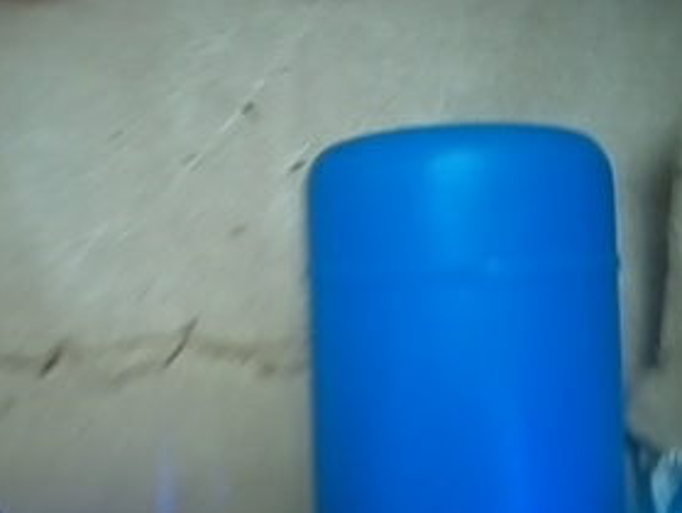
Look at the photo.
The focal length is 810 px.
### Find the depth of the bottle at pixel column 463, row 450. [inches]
Roughly 3.0 in.

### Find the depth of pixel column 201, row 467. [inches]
Roughly 4.0 in.

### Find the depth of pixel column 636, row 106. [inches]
Roughly 4.2 in.

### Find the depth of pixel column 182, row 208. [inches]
Roughly 4.1 in.

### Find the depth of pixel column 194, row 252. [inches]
Roughly 4.1 in.

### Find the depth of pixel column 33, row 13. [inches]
Roughly 4.2 in.

